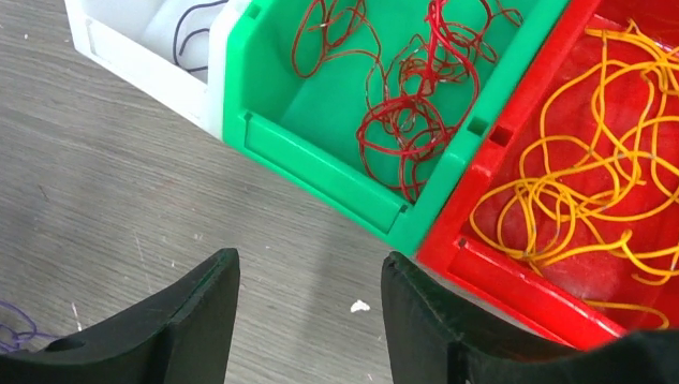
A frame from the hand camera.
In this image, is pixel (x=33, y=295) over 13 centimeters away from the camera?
Yes.
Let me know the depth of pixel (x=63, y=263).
About 29.1 centimeters.
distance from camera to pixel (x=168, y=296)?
About 10.0 centimeters.
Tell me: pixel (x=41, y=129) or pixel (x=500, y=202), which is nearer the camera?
Pixel (x=500, y=202).
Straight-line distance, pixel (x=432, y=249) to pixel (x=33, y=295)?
About 25.8 centimeters.
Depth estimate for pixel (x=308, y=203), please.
About 27.2 centimeters.
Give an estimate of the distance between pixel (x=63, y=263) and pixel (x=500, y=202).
About 27.1 centimeters.
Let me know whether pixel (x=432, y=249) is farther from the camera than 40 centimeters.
No.
